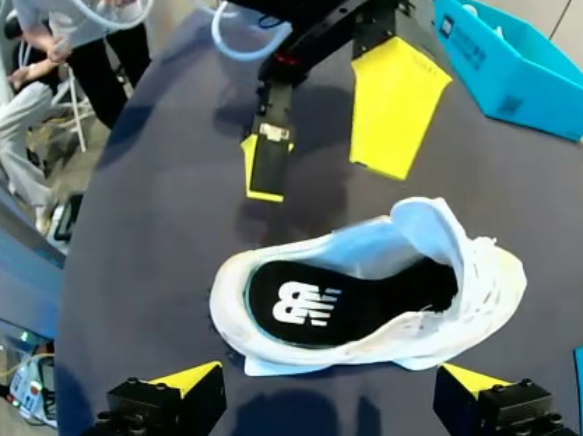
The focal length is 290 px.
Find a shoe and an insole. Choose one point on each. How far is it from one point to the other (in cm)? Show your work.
Shoe: at (337, 302), depth ≈ 22.0 cm
Insole: at (306, 305), depth ≈ 20.3 cm
Offset across the image ≈ 2.2 cm
Depth offset = 22.0 - 20.3 = 1.7 cm
Distance = √(offset across the image² + depth offset²) = √(2.2² + 1.7²) = 2.8 cm
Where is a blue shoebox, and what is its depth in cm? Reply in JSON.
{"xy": [517, 77], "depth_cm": 33.6}
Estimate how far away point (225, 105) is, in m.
0.377
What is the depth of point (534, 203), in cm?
36.1
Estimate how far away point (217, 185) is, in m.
0.319
